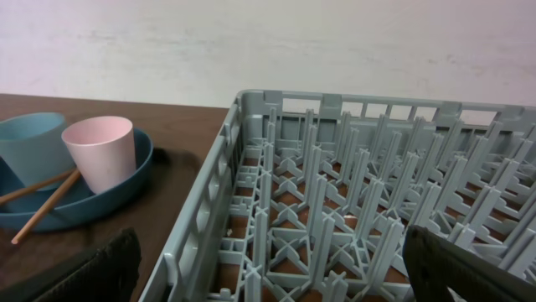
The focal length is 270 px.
If the gripper is at the image centre, which way, left or right, must it move in the image to reach the pink cup at (109, 156)? left
If a rail moved the gripper sideways until it reached the light-blue cup at (34, 153), would it carry the gripper right or left in the camera image? left
